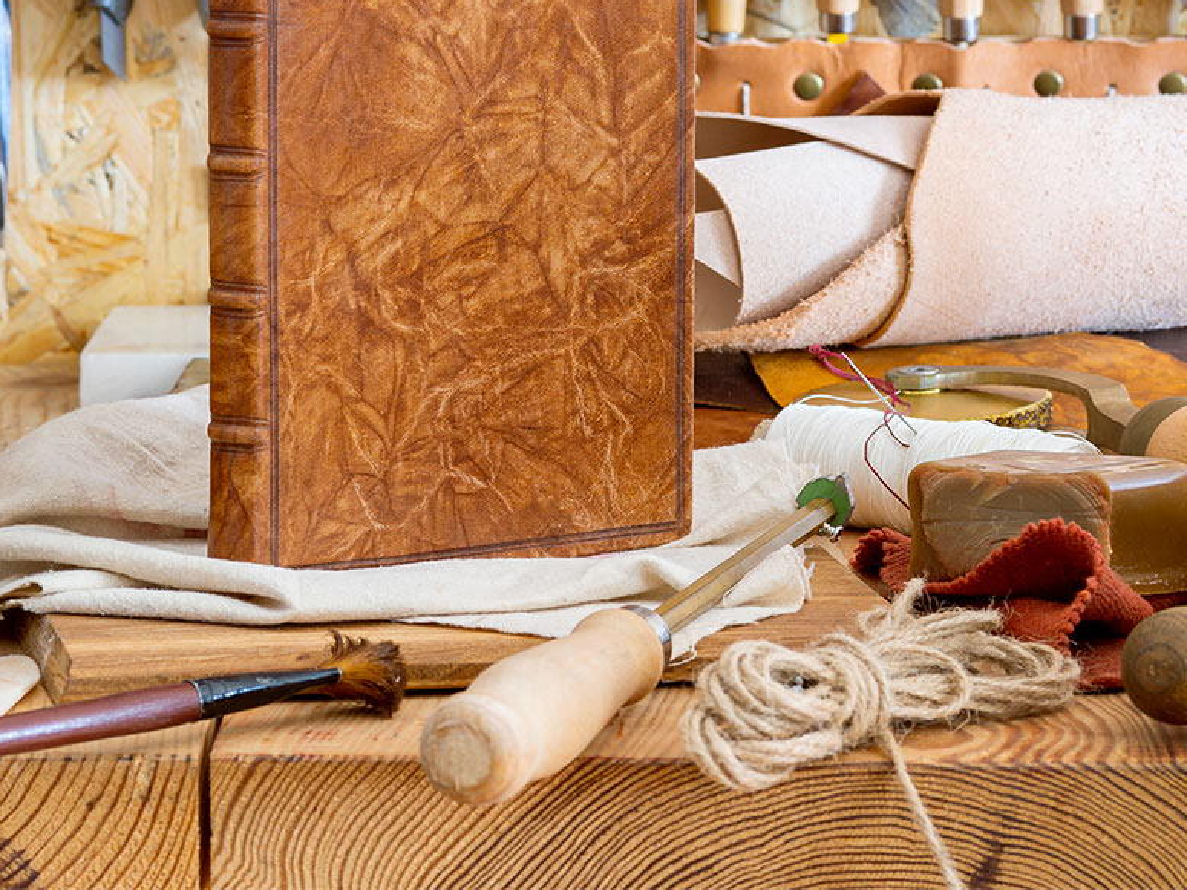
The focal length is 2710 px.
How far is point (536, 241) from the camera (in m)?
0.715
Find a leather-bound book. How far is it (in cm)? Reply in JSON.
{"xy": [452, 152], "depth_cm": 70.3}
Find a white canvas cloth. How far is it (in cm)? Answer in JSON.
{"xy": [158, 559], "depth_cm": 69.5}
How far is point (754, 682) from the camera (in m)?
0.629
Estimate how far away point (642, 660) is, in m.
0.620
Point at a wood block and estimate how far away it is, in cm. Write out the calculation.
Location: (428, 650)
Edges: (35, 656), (875, 601)
Span in pixels = √((875 − 35)² + (656 − 601)²) = 842 px
Physical span ≈ 20.7 cm
Depth = focal length × physical span ÷ span in pixels = 2710 × 20.7 ÷ 842 = 66.6 cm
